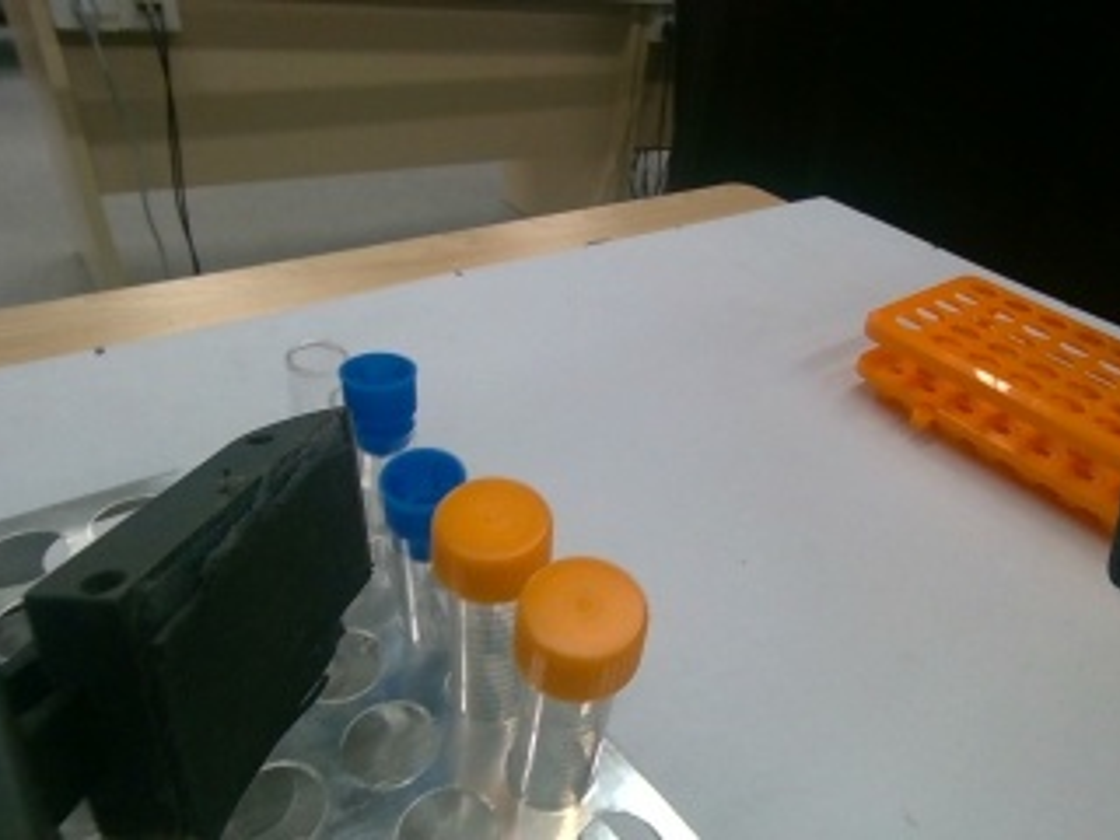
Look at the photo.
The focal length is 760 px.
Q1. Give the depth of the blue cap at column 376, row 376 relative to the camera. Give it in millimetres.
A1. It's 165mm away.

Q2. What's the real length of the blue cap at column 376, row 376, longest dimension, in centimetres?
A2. Somewhere around 2.2cm.

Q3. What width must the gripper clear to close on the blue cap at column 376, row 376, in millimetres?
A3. Probably around 14mm.

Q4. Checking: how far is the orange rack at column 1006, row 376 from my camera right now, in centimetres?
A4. Roughly 38.0cm from the viewpoint.

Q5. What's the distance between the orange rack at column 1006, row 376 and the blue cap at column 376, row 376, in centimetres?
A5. Around 32.0cm.

